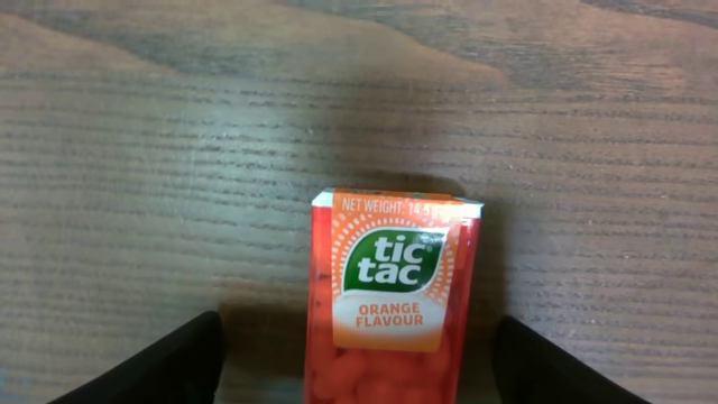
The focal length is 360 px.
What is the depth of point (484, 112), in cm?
9.2
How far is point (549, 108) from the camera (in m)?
0.09
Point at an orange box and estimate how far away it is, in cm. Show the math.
Pixel: (395, 239)
Endpoints: (309, 295), (467, 302)
Apparent size = sqrt((467 - 309)^2 + (302 - 295)^2) = 158 px
Real size ≈ 3.5 cm
Depth = focal length * real size / apparent size = 360 * 3.5 / 158 = 8.0 cm
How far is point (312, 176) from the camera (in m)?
0.09
